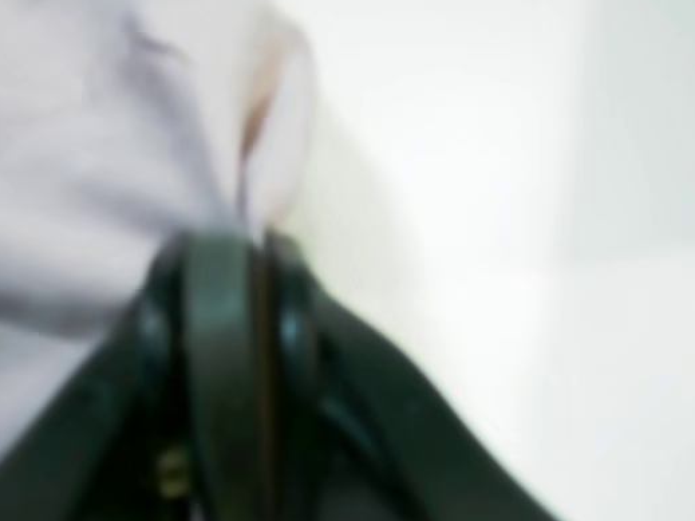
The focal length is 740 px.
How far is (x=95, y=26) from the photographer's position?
0.469 feet

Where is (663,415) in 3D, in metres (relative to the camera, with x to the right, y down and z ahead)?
(0.075, 0.038, 0.184)

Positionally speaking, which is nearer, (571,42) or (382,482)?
(382,482)

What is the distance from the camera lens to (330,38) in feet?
0.585

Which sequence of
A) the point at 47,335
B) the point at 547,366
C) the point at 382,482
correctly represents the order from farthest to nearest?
1. the point at 547,366
2. the point at 47,335
3. the point at 382,482

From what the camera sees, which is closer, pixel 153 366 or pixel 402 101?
pixel 153 366

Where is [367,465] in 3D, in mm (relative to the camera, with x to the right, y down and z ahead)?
(2, 22, 79)

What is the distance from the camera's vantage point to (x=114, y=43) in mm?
142

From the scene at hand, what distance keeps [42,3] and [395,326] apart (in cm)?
10.0

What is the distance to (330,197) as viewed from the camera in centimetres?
17.2

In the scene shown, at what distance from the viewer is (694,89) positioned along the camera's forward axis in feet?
0.660

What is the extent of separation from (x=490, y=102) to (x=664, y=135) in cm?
4.6

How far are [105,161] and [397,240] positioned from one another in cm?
7.0

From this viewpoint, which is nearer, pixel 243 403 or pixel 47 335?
pixel 243 403

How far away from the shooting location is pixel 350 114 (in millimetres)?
176

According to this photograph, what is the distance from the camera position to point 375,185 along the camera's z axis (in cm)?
17.5

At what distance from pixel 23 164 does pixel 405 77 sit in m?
0.090

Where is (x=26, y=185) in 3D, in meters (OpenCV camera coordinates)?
(-0.061, -0.014, 0.135)

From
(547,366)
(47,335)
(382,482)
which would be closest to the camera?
(382,482)

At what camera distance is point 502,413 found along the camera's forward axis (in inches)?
6.85

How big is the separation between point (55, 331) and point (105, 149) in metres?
0.036

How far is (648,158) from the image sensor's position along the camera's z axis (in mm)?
195
